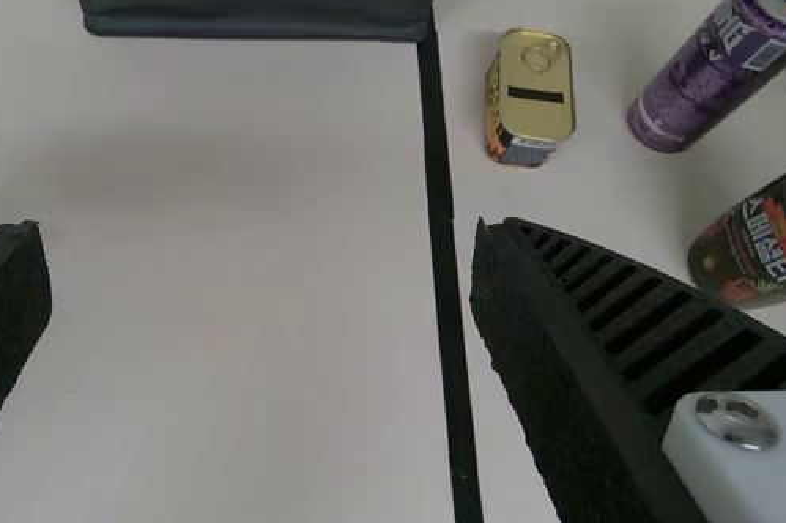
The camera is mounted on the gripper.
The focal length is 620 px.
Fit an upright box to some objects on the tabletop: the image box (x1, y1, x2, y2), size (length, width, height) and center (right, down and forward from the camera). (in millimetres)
small gold can: [485, 28, 575, 167]; [105, 61, 47]; [101, -125, 496] mm

